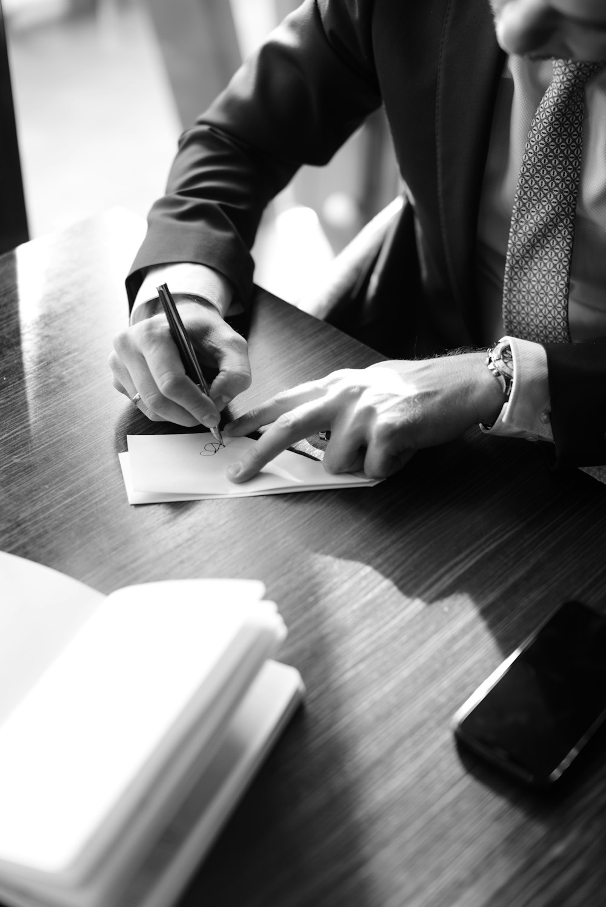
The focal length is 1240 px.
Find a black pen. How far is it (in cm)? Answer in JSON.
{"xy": [185, 347], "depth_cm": 86.2}
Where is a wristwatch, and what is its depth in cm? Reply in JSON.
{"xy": [501, 368], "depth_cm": 86.9}
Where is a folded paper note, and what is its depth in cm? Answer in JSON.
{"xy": [209, 466], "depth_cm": 82.7}
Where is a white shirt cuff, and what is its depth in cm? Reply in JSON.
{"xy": [526, 395], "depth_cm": 83.7}
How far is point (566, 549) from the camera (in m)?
0.768
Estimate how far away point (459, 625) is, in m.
0.728
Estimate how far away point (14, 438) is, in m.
0.850
